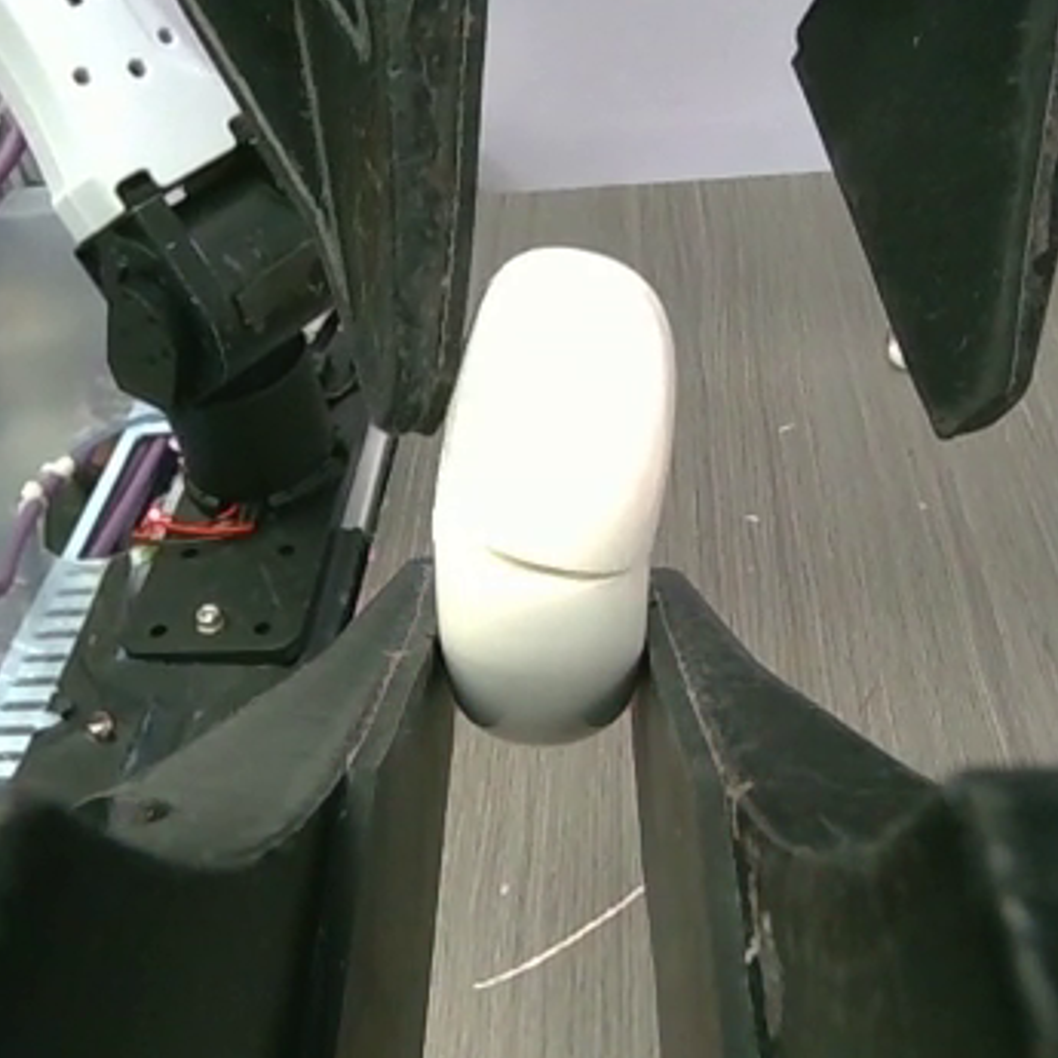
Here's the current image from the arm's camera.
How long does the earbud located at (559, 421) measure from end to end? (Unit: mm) 48 millimetres
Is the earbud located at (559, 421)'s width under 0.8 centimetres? no
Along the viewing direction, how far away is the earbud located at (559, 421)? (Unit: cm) 11.1 centimetres
